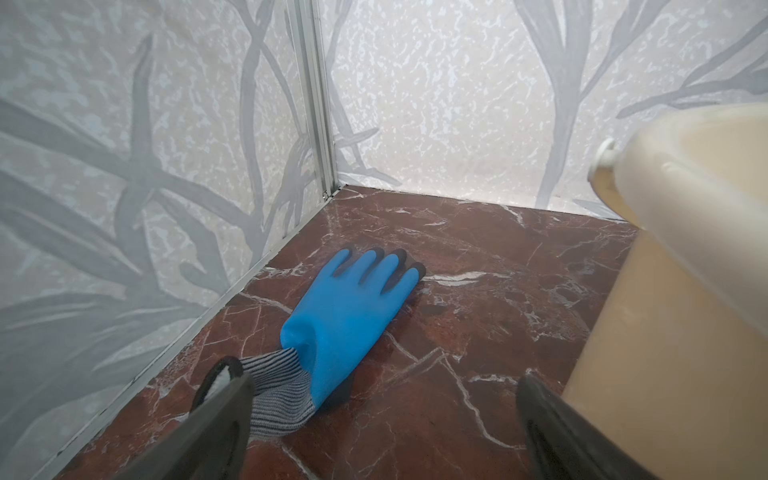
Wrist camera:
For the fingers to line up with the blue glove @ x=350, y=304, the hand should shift 0.03 m to the left.
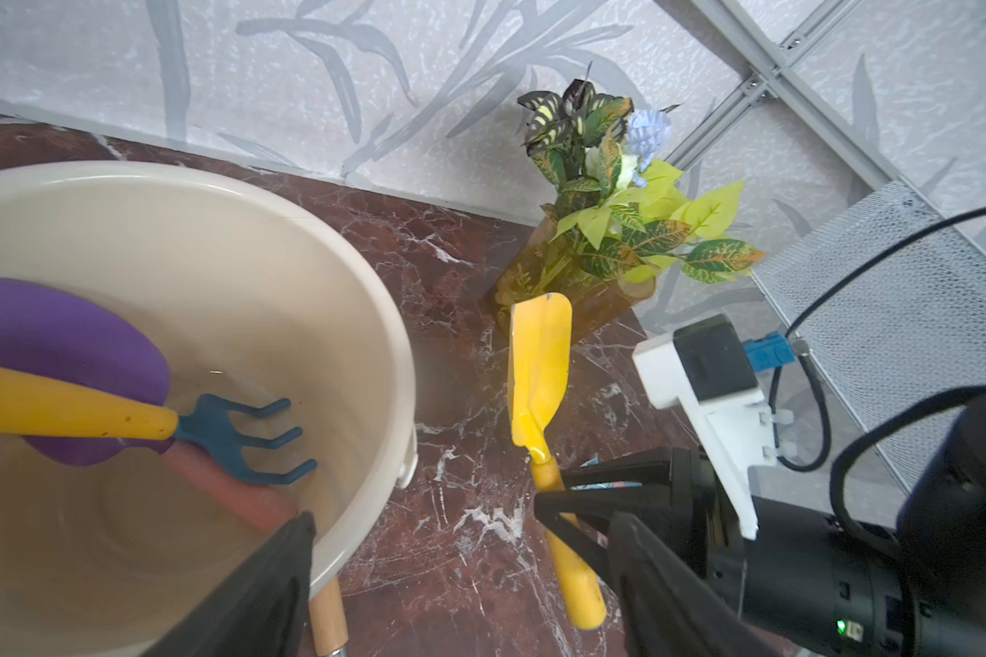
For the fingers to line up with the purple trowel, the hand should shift 0.20 m to the left.
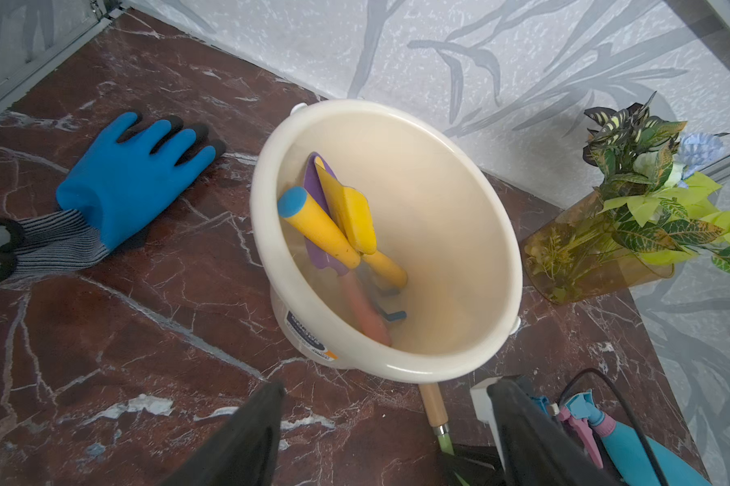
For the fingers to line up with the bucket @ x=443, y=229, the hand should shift 0.06 m to the right.
